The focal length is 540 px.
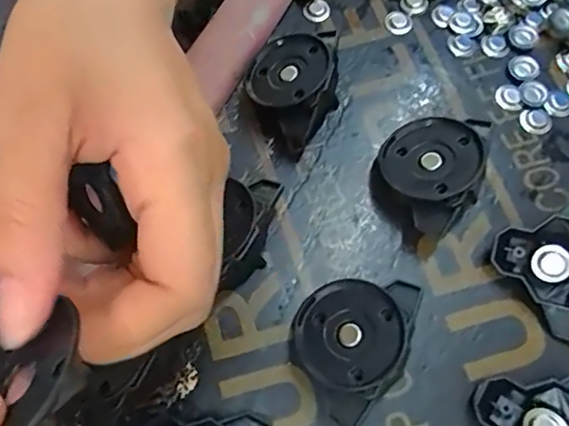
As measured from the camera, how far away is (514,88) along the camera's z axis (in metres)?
0.268

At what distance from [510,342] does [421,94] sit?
12.1 centimetres

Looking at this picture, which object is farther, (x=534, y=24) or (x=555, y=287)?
(x=534, y=24)

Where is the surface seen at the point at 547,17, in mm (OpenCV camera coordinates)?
(133, -99, 277)

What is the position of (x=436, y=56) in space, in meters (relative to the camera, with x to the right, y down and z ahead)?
(0.078, -0.081, 0.279)

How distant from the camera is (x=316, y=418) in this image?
0.730 feet

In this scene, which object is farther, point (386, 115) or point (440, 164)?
point (386, 115)

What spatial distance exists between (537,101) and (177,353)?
0.206m

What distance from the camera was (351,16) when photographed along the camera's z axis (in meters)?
0.284

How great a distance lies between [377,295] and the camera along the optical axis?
0.713ft

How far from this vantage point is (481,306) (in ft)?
0.778

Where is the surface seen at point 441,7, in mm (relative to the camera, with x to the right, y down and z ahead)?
(84, -110, 288)

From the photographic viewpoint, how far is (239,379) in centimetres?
22.7

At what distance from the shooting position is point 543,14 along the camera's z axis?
0.278 metres

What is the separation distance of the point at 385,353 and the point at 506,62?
16.2 centimetres

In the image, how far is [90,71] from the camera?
0.137 metres

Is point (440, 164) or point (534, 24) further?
point (534, 24)

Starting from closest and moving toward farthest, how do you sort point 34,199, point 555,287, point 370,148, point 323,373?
point 34,199 < point 323,373 < point 555,287 < point 370,148

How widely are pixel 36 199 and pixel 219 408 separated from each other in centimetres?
12.8

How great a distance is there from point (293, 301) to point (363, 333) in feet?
0.118

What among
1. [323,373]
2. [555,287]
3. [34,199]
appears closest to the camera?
[34,199]

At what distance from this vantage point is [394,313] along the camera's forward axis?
212 millimetres
